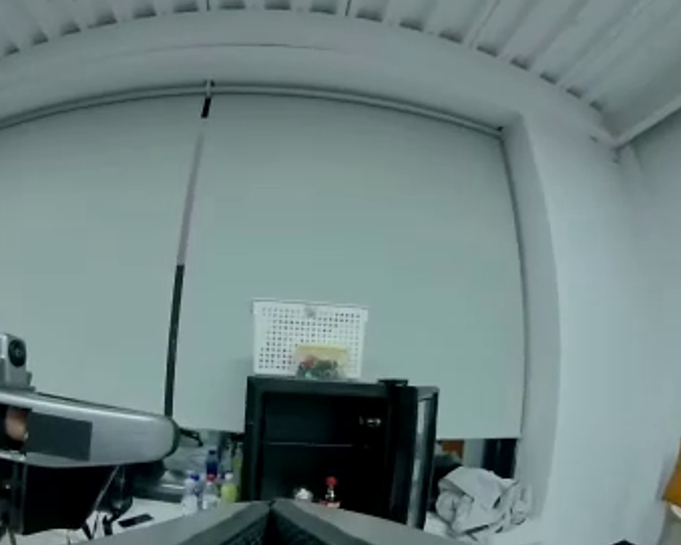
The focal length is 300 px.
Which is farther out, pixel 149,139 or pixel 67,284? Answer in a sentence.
I'd go with pixel 149,139.
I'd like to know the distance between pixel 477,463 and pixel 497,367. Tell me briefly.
Close to 1.9 ft.
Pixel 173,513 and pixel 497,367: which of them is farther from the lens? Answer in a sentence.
The more distant is pixel 497,367.
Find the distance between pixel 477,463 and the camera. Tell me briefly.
Depth: 4.8 ft.
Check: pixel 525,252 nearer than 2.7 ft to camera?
No
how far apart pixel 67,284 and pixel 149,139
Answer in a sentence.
I get 2.9 ft.
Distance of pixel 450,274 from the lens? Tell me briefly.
Roughly 5.0 ft from the viewpoint.
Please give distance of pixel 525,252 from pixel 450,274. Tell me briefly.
Roughly 1.7 ft.
